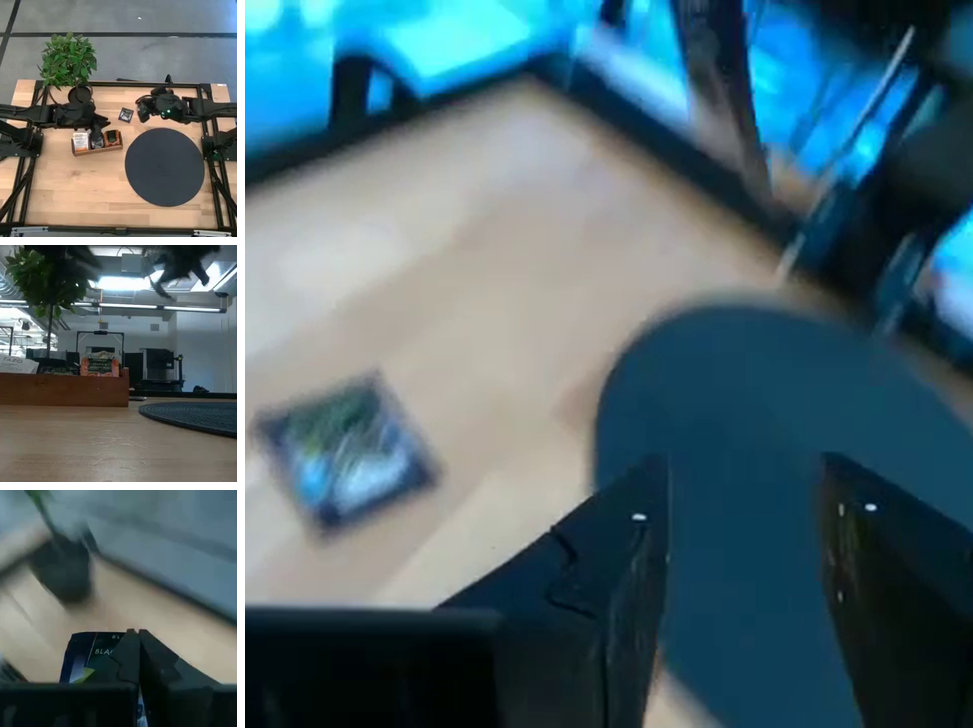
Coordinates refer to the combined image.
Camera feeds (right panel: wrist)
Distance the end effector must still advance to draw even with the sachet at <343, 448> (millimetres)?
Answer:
About 211 millimetres.
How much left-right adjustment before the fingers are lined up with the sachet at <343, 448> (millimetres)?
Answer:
Left 179 millimetres.
